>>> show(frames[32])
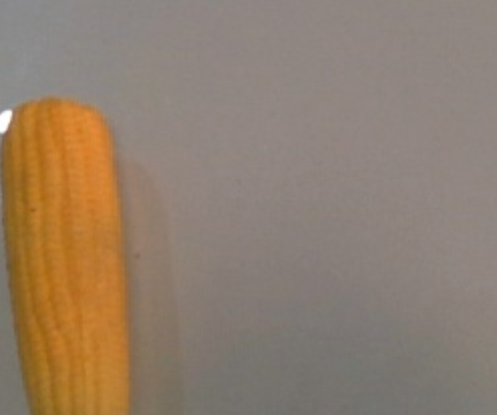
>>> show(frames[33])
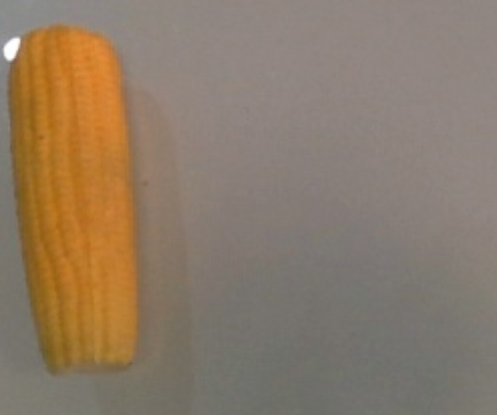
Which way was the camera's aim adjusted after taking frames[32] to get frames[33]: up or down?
Down

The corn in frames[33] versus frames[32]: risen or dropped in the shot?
Risen

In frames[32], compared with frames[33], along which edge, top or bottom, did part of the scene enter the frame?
Top

